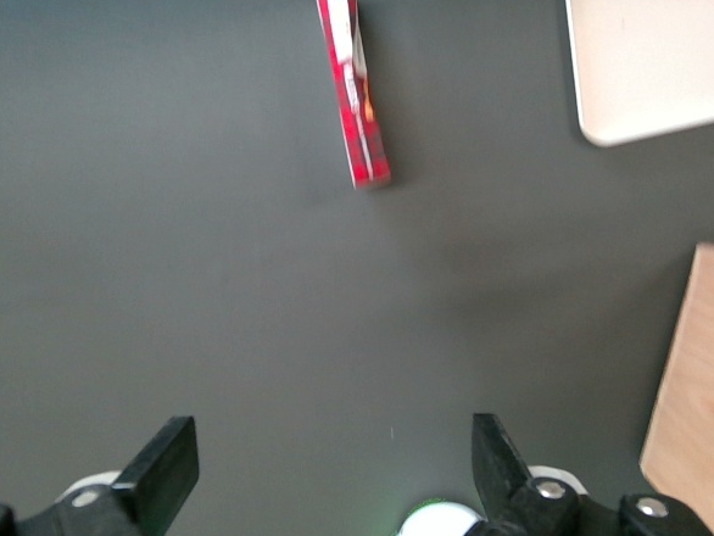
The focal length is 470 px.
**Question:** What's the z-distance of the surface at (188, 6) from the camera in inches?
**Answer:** 22.2 inches

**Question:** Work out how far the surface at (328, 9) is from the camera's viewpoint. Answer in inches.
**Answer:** 18.2 inches

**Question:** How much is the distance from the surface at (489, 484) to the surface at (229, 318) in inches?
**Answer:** 22.8 inches

